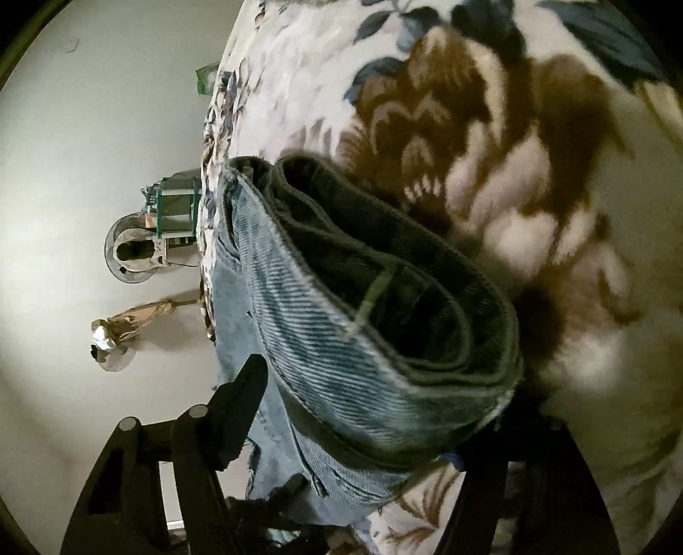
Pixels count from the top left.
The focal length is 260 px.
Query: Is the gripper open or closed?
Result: It is open.
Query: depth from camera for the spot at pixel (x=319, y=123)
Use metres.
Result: 0.132 m.
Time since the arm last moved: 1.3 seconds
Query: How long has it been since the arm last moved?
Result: It has been 1.3 seconds since the arm last moved.
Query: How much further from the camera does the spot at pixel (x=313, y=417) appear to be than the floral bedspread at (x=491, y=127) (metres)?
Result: It's 0.020 m farther away.
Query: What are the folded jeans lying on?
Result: The folded jeans are lying on a soft cover with a flower pattern.
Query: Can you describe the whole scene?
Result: A folded piece of blue denim rests on a cream cover printed with large brown flowers and dark leaves. Two black gripper fingers reach in from the edge of the view. A plain pale wall and a few objects are visible in the background, and the view is turned on its side.
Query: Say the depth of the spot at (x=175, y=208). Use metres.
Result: The depth is 1.186 m.
